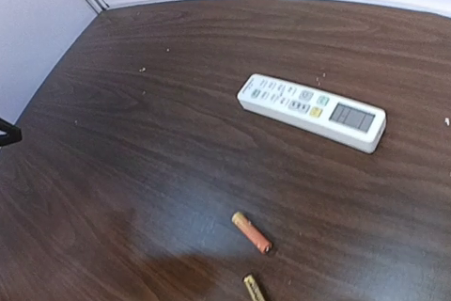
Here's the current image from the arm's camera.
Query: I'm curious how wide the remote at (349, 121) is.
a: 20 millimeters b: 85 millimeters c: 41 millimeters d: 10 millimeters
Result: c
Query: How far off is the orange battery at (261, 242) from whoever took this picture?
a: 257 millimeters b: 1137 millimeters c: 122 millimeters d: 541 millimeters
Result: a
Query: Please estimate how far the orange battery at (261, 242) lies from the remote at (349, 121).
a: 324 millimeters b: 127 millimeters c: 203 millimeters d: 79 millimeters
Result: b
